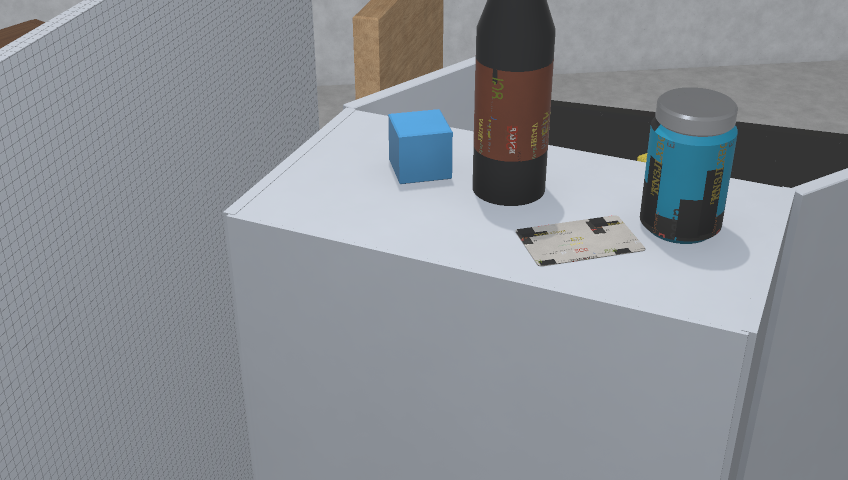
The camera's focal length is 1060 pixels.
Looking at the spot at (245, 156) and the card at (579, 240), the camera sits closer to the card at (579, 240).
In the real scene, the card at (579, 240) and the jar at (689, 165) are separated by 10.0 centimetres, point to point.
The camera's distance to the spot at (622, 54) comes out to 446.7 centimetres.
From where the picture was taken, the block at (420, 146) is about 87.0 centimetres away.
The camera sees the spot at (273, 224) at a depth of 83.0 centimetres.
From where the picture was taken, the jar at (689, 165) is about 76.3 centimetres away.
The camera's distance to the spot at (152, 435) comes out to 141.1 centimetres.
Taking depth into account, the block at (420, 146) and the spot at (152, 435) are 73.0 centimetres apart.
